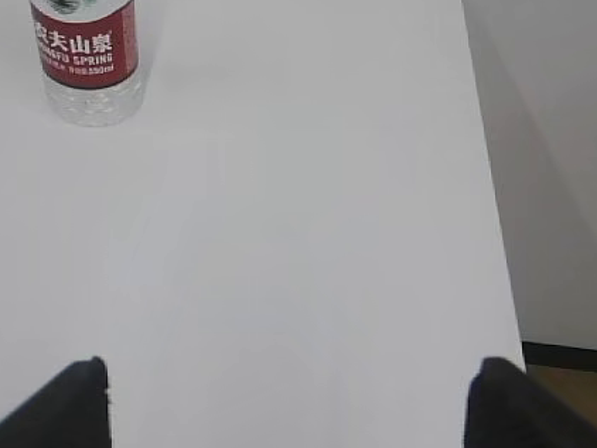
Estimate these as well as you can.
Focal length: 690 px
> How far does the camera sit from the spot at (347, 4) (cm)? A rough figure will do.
roughly 61cm
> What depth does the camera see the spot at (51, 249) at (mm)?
roughly 406mm
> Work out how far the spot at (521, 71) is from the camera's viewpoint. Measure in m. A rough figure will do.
roughly 0.77m
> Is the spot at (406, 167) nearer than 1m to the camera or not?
yes
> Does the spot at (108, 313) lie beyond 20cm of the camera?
yes
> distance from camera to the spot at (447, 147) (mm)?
roughly 509mm
